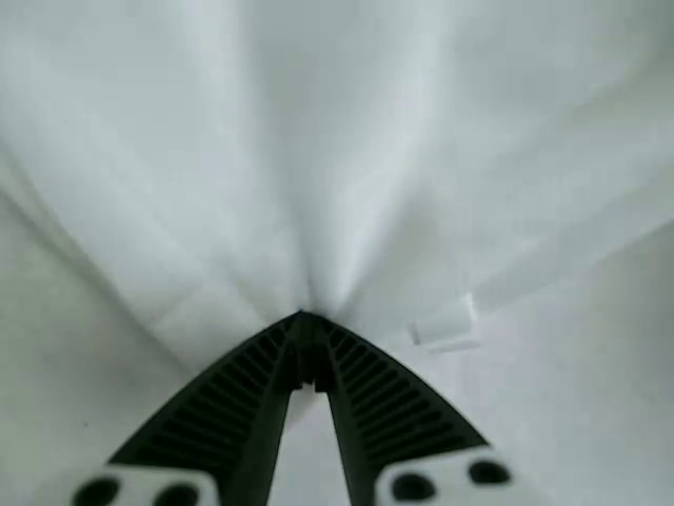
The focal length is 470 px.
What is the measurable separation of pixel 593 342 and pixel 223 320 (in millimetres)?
101

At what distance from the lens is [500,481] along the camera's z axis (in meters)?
0.082

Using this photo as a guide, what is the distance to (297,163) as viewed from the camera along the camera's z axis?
0.463ft

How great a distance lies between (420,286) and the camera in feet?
0.479

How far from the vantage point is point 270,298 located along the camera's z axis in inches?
5.77

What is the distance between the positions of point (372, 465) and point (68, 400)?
0.291 ft

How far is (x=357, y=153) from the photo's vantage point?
0.141 meters

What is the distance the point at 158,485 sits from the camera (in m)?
0.077

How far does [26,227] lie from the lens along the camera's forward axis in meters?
0.118

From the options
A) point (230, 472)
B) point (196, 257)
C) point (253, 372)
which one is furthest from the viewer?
point (196, 257)

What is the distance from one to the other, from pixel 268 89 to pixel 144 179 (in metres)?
0.044

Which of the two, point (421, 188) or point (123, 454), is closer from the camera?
point (123, 454)

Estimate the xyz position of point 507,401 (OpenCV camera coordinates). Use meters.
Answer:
(0.044, 0.038, 0.124)

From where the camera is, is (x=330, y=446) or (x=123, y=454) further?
(x=330, y=446)

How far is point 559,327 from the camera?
12.0 centimetres

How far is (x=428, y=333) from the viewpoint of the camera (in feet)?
0.479

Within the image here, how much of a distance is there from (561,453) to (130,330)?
120mm

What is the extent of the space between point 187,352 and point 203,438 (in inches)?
1.97

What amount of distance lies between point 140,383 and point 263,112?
8.2 cm

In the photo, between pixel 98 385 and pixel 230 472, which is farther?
pixel 98 385

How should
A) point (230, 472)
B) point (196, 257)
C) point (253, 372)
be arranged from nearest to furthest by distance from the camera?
1. point (230, 472)
2. point (253, 372)
3. point (196, 257)

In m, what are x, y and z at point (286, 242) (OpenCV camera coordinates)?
(-0.015, -0.003, 0.144)

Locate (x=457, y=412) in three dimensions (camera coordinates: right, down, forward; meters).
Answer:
(0.025, 0.033, 0.099)
